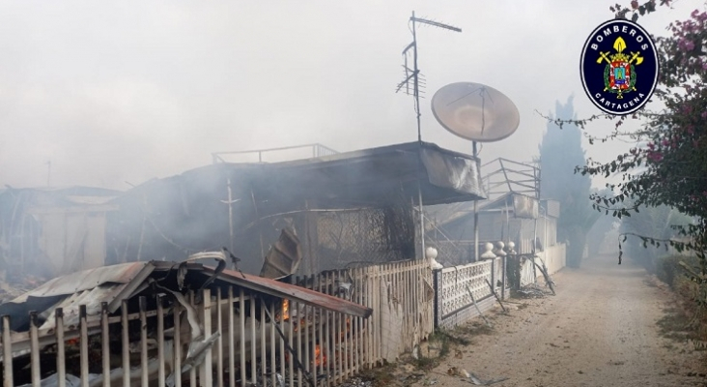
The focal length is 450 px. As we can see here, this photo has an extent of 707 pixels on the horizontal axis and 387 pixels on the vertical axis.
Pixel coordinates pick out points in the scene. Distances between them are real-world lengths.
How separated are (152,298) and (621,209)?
5438 millimetres

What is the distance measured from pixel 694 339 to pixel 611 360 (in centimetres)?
130

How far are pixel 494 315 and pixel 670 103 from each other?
7.22 m

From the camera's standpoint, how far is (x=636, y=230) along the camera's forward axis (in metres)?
28.9

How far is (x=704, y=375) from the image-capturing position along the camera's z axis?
20.0 feet

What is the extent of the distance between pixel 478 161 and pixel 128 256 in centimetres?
947

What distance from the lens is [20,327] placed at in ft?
15.5

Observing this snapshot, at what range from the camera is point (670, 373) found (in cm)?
642

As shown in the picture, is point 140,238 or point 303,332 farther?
point 140,238

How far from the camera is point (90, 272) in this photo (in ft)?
16.6

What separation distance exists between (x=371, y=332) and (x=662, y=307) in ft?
33.1

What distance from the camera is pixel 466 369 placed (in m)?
6.78

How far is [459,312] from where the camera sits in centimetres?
988

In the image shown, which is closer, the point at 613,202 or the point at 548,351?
the point at 613,202

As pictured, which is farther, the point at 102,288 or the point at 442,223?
the point at 442,223

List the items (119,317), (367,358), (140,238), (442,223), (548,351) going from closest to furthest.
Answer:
(119,317)
(367,358)
(548,351)
(140,238)
(442,223)

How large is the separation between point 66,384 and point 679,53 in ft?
20.1

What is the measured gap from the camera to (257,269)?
11523 millimetres

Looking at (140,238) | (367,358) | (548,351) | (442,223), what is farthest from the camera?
(442,223)

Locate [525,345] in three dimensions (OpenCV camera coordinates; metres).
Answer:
(3.15, 2.78, 8.24)

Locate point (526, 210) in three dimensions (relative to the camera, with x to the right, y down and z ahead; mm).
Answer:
(7068, 689, 18391)

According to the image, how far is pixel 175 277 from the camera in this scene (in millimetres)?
3812

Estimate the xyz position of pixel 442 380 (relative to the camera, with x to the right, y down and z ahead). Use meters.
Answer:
(1.24, 2.58, 6.24)
